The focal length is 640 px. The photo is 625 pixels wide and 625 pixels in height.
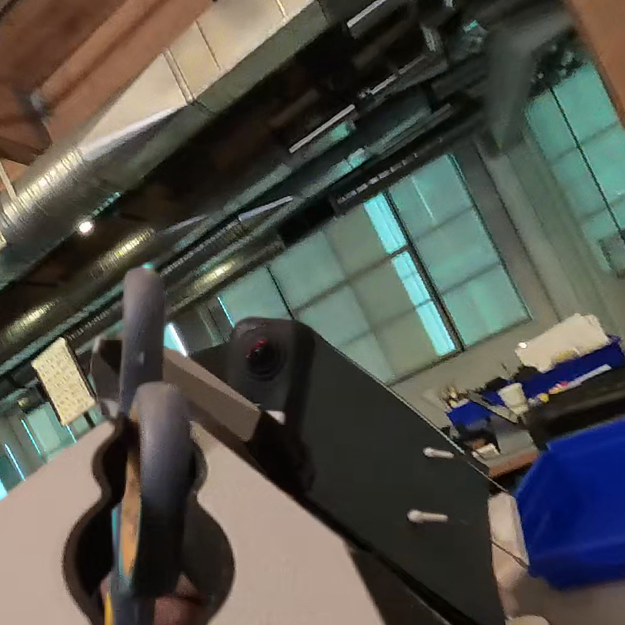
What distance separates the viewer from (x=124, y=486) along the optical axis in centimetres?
12.2

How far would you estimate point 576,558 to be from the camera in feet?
2.391

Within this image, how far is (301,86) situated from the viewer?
16.785 feet

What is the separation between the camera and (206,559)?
95mm

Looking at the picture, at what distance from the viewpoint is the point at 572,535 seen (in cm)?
88.5

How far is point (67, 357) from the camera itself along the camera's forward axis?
2.599 m

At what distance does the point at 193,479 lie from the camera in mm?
115

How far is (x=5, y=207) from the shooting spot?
3181mm

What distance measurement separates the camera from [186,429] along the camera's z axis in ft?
0.405
